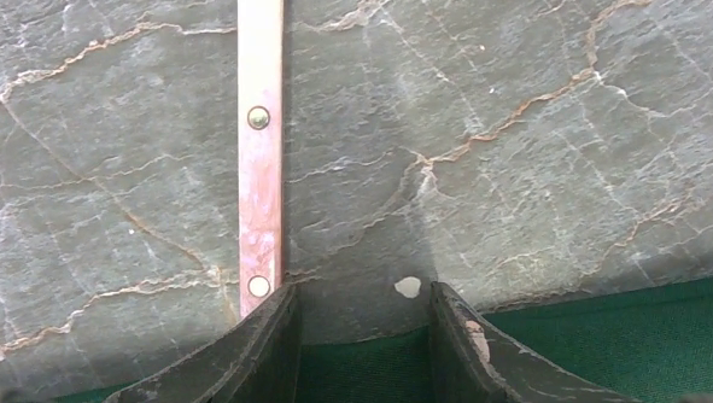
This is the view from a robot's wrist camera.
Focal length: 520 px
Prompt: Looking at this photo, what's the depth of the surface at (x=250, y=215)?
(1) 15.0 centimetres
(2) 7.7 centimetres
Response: 1

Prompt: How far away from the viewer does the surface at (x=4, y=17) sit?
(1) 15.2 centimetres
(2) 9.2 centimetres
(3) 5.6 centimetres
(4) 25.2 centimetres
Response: 1

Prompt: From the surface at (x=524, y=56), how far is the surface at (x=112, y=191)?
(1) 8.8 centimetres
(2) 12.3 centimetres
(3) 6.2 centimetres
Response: 2

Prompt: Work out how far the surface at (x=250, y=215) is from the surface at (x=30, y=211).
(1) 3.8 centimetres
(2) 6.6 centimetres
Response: 2

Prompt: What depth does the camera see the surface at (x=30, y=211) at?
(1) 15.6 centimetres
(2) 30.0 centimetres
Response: 1

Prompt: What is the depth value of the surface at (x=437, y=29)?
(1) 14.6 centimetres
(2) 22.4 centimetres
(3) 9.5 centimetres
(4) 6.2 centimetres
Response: 1

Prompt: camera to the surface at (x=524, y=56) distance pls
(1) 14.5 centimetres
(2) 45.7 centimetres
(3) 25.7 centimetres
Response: 1

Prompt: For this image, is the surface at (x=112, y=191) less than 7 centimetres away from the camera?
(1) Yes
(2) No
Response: 2

